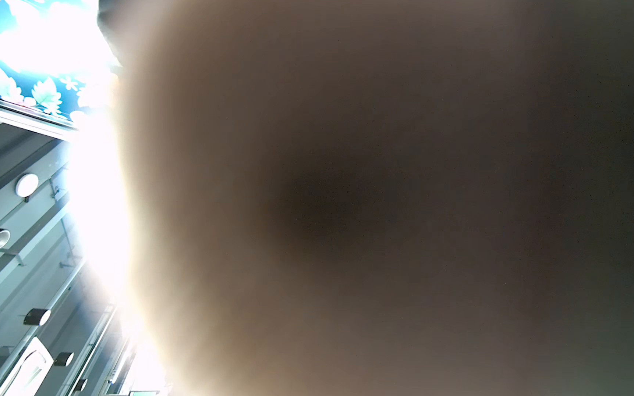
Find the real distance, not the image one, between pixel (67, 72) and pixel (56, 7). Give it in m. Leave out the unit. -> 0.119
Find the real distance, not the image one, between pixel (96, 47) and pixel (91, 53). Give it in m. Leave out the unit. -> 0.020
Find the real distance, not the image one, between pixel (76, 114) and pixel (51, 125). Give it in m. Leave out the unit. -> 0.074
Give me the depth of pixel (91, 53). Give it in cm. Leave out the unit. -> 56.6
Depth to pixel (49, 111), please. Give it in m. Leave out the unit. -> 0.643
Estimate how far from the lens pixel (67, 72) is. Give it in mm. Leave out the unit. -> 589
